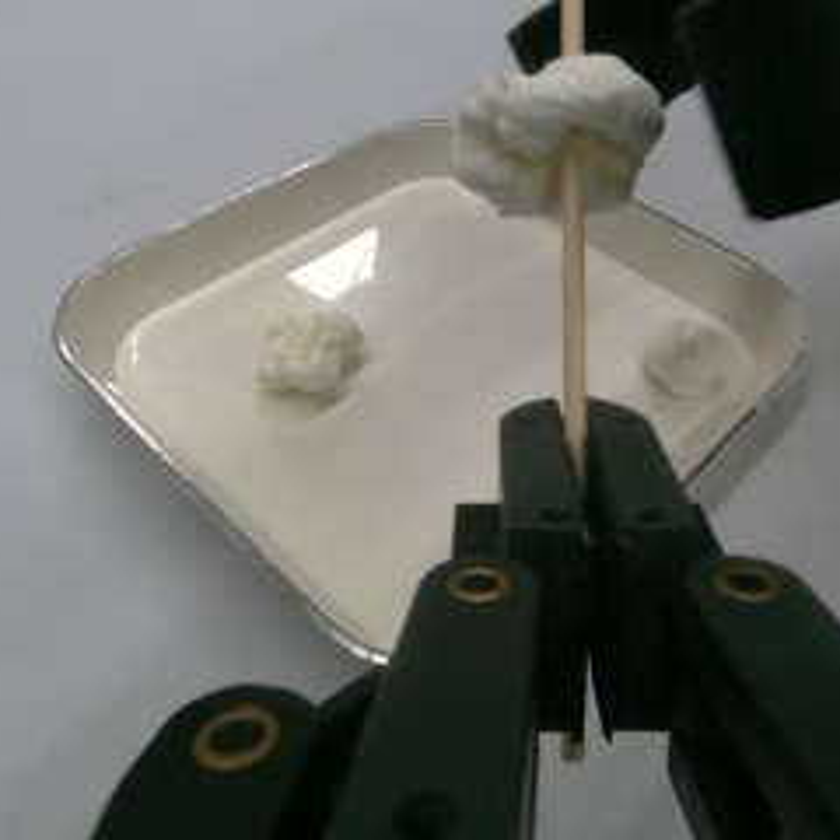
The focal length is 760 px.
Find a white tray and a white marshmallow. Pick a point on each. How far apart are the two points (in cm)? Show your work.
White tray: at (334, 477), depth: about 17.7 cm
White marshmallow: at (313, 341), depth: about 18.7 cm
Offset in the image plane: about 3.4 cm
Depth offset = 18.7 - 17.7 = 1.0 cm
Total distance = sqrt(offset in the image plane^2 + depth offset^2) = sqrt(3.4^2 + 1.0^2) = 3.5 cm
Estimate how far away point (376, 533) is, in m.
0.17
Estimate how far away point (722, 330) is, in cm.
21.6
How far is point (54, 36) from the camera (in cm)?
32.2
